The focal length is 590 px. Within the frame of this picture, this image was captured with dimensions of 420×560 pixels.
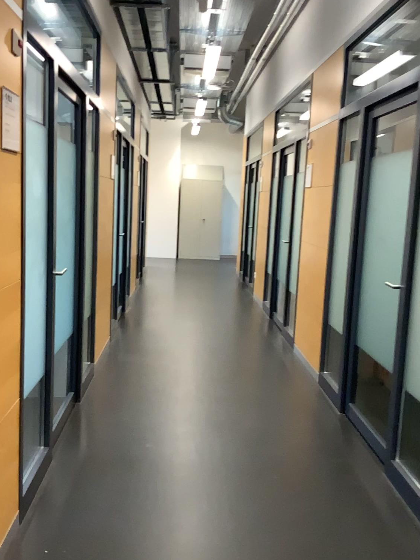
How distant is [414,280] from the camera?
3001 millimetres

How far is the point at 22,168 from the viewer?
7.80ft

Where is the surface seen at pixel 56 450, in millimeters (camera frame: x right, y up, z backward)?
(-851, -944, -3267)

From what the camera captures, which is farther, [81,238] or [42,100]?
[81,238]

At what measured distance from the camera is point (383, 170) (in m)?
3.89

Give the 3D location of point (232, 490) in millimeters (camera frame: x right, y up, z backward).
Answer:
(110, -1036, -2947)

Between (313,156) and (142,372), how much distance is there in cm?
227

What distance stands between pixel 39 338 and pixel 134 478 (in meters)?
0.86

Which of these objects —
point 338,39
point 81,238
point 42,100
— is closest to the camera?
point 42,100

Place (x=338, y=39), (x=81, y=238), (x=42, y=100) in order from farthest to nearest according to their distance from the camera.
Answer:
(x=338, y=39), (x=81, y=238), (x=42, y=100)

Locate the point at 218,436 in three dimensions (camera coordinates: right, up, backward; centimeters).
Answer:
(5, -94, -359)

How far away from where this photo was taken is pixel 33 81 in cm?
249

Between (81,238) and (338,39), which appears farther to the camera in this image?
(338,39)

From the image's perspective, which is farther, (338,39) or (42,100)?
(338,39)

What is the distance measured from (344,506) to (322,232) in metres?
2.43

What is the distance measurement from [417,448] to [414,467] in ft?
0.47

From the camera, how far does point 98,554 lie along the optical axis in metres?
2.36

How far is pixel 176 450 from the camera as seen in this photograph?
336 centimetres

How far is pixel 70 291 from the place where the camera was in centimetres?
383

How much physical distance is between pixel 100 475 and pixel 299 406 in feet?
5.57

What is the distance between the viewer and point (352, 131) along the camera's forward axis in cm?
413

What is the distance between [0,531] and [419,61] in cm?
286

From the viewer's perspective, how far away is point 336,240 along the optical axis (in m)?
4.48
